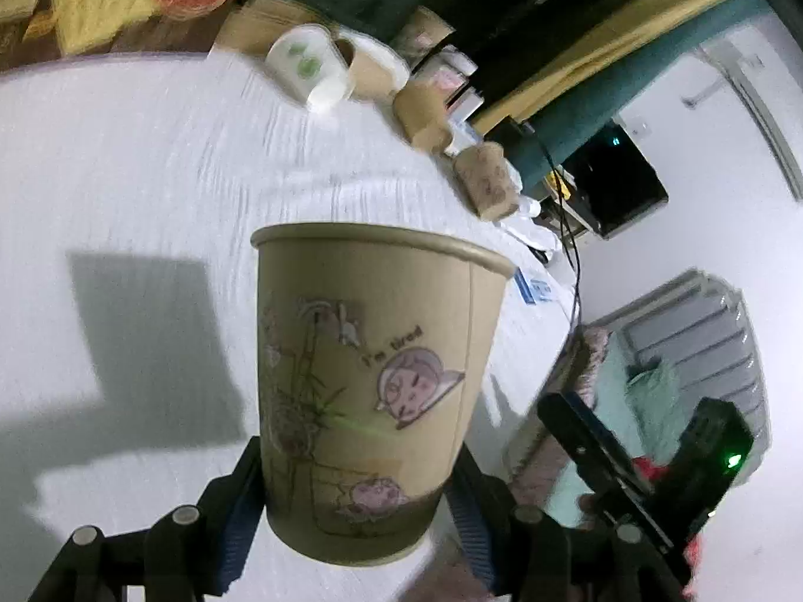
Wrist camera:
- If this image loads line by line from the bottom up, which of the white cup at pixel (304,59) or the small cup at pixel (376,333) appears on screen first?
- The small cup
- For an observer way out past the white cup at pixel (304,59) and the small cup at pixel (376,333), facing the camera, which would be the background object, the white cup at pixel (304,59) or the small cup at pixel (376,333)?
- The small cup
